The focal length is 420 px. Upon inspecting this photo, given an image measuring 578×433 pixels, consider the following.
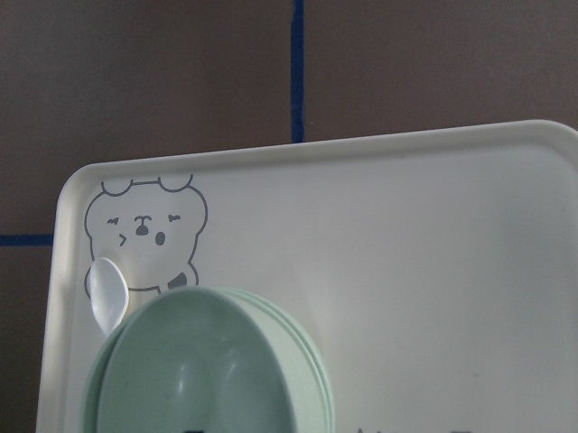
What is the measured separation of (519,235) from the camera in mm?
247

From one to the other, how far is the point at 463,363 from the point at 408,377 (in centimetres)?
3.3

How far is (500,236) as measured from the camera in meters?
0.250

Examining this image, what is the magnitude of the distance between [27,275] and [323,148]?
274mm

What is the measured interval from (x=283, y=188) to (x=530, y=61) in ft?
0.583

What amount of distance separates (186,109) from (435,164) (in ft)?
0.640

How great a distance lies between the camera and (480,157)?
261 mm

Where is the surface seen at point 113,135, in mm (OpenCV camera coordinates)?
(-149, -67, 352)

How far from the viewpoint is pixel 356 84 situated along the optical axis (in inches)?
11.58

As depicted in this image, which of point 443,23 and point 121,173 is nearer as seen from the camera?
point 443,23

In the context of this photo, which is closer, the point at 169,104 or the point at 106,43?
the point at 169,104

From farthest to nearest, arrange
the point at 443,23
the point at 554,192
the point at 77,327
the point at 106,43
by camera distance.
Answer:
the point at 106,43 → the point at 77,327 → the point at 443,23 → the point at 554,192

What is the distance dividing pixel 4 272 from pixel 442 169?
0.369 meters

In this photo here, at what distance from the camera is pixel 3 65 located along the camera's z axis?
0.410 m

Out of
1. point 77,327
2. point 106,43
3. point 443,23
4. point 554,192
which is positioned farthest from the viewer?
point 106,43

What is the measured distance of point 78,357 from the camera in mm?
324

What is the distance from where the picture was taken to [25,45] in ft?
1.326

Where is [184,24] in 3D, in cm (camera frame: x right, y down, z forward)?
(-8.8, -15.9, 34.8)

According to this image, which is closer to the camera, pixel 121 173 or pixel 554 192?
pixel 554 192

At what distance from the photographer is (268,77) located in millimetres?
316

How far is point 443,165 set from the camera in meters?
0.266

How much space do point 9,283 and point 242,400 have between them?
0.792 ft

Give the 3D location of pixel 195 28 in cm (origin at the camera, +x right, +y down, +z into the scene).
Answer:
(-7.8, -15.4, 34.4)
